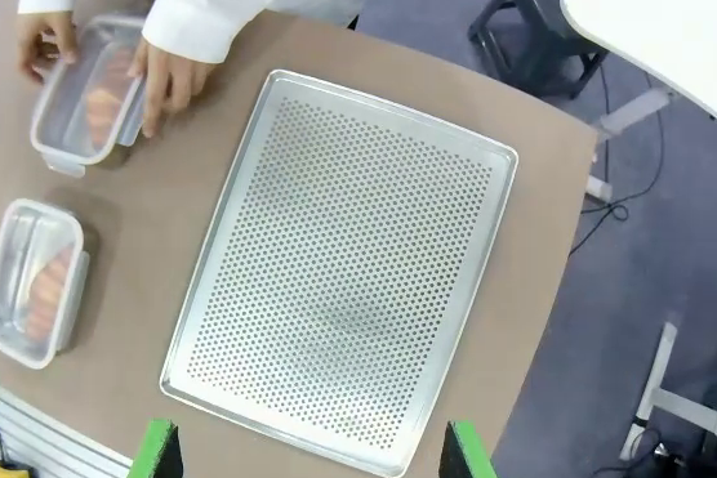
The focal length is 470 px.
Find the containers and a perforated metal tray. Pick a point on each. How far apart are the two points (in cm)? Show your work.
Containers: at (34, 282), depth ≈ 51.1 cm
Perforated metal tray: at (343, 269), depth ≈ 51.9 cm
Difference across the image ≈ 38.1 cm
Depth difference = 51.9 - 51.1 = 0.8 cm
Total distance = sqrt(difference across the image^2 + depth difference^2) = sqrt(38.1^2 + 0.8^2) = 38.1 cm
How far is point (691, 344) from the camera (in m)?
1.309
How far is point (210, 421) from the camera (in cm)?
54.0
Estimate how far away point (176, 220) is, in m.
0.534
